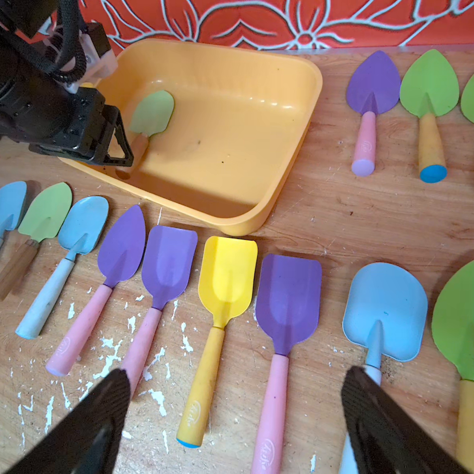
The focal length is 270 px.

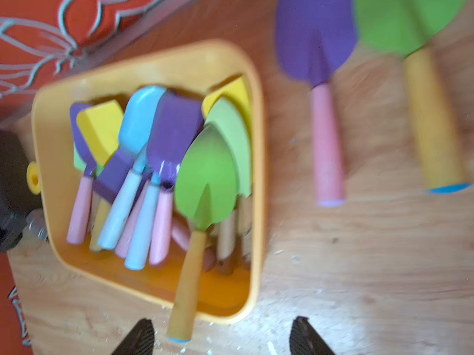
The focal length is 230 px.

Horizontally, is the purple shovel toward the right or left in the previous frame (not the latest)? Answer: left
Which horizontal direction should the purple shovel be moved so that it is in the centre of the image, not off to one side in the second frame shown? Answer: left
